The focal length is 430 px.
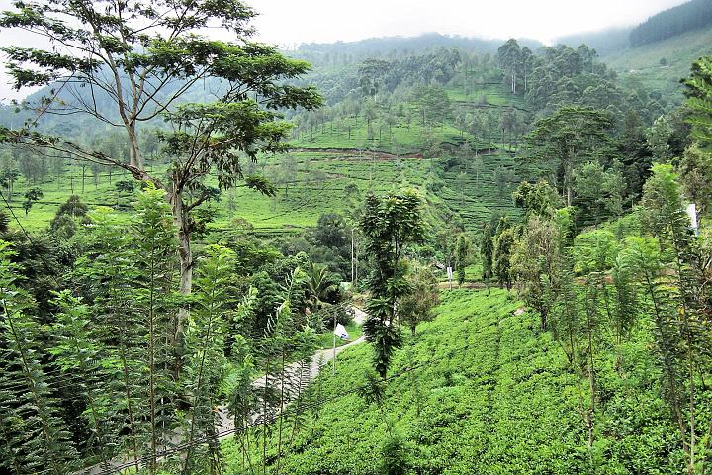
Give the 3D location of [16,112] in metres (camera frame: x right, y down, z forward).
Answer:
(-7.10, -2.62, 9.05)

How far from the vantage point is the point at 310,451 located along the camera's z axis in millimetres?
11375

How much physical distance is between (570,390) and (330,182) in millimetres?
62502

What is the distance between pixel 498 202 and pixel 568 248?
61.3 m

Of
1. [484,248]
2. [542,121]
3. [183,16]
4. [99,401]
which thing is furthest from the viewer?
[542,121]

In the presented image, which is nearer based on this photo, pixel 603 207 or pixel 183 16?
pixel 183 16

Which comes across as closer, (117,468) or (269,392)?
(117,468)

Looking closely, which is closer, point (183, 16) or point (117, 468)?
point (117, 468)

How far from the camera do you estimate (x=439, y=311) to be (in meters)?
28.9

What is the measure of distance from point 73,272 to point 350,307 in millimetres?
33590

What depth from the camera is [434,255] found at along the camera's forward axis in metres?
50.0

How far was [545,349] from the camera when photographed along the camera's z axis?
13.4 m

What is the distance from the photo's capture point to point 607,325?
29.6 ft

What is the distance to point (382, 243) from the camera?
1330cm

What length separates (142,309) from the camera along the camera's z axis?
5195 mm

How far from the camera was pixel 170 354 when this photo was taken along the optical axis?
6566 millimetres

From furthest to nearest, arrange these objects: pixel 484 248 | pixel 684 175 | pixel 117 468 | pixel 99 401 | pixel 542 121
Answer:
pixel 542 121
pixel 484 248
pixel 684 175
pixel 99 401
pixel 117 468

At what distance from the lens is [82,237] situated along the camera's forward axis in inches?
896

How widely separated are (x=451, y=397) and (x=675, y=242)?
8428 mm

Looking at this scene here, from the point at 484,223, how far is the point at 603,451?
2052 inches

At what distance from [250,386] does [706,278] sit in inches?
258

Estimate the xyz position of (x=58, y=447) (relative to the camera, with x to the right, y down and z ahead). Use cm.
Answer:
(-315, 223, 459)

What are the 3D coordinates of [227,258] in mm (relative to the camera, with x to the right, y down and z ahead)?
(-1658, 275, 5602)
